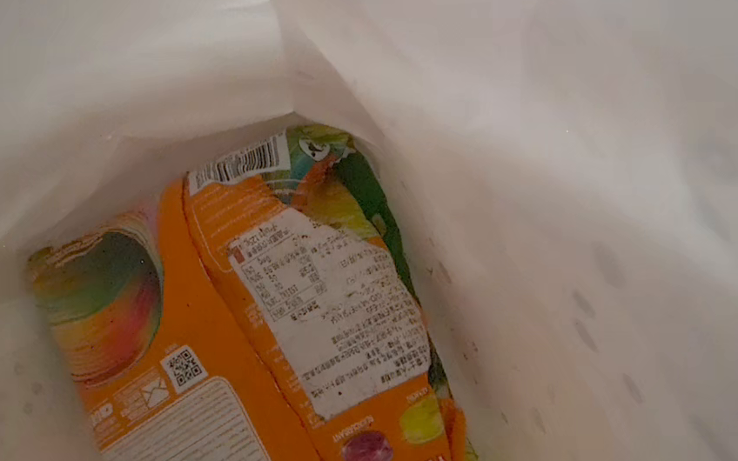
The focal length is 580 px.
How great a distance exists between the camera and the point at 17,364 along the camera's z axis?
196 millimetres

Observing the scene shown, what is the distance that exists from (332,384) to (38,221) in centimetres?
11.1

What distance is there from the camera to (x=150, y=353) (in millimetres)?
186

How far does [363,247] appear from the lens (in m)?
0.180

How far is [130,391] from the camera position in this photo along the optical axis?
188 millimetres

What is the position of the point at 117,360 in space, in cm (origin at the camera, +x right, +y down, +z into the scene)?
(-8.2, 4.0, 18.9)

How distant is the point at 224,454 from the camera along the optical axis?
182mm

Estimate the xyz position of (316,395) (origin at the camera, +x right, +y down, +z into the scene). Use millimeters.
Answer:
(-16, 47, 178)

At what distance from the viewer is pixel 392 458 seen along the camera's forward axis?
172 millimetres

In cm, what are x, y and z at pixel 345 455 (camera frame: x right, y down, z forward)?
(-0.7, 6.4, 17.6)

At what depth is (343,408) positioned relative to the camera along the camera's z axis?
176 mm

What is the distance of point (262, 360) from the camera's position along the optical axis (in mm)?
181

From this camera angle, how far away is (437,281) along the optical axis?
17.1 cm

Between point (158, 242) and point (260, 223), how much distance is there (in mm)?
35

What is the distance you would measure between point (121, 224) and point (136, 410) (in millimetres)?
57
